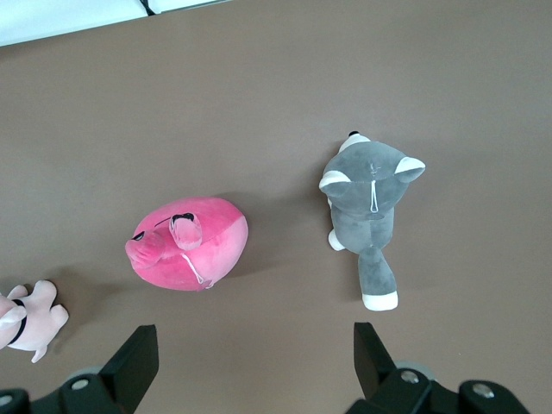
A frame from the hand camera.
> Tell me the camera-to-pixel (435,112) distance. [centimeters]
57.5
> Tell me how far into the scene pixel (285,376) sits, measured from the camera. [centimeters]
63.6
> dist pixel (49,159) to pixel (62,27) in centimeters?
23.4
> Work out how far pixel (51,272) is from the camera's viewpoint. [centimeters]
63.4
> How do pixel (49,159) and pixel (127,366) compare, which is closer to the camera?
pixel (127,366)
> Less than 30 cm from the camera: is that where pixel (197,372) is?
no
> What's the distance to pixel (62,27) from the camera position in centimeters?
57.6
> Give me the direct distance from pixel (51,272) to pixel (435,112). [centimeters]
76.8
